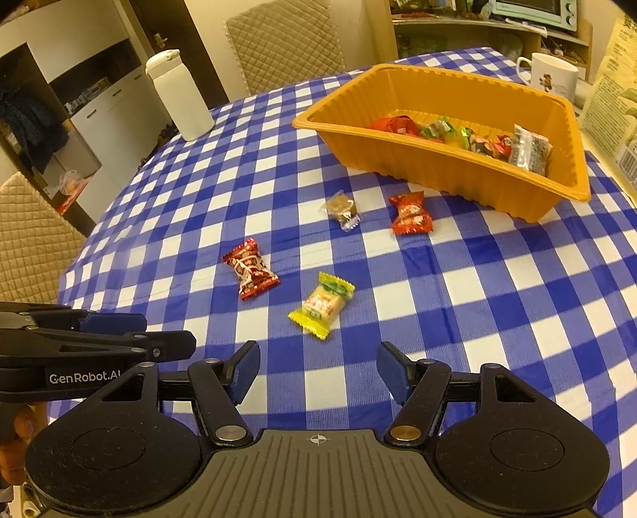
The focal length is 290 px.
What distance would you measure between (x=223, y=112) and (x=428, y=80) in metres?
0.408

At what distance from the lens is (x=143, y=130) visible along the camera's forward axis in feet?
7.098

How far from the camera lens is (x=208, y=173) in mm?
387

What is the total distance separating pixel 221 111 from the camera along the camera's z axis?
53.6 centimetres

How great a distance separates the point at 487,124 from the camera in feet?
0.996

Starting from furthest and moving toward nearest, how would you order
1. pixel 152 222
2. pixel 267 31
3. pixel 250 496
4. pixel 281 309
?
pixel 267 31
pixel 152 222
pixel 281 309
pixel 250 496

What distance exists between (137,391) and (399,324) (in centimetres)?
16.8

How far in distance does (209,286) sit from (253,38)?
1.139 metres

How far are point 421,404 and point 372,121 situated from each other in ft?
1.192

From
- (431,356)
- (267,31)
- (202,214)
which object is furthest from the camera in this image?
(267,31)

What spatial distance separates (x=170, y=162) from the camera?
45.3cm

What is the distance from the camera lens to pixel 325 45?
3.015 feet

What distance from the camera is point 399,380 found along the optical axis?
0.096m

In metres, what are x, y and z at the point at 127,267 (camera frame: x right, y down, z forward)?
(-0.234, -0.010, 0.312)

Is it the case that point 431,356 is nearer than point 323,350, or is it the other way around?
point 431,356

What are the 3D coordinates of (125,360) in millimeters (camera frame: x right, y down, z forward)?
(-82, 36, 104)

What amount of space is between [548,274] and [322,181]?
0.780 ft

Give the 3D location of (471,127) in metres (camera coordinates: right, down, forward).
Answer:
(0.198, -0.190, 0.311)

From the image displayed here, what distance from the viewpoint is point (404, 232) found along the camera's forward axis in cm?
24.0

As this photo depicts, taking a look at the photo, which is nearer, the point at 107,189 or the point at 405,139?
the point at 405,139

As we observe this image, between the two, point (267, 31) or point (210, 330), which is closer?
point (210, 330)

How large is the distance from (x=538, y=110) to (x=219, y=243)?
40.5 cm

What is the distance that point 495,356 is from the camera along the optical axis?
16.7cm
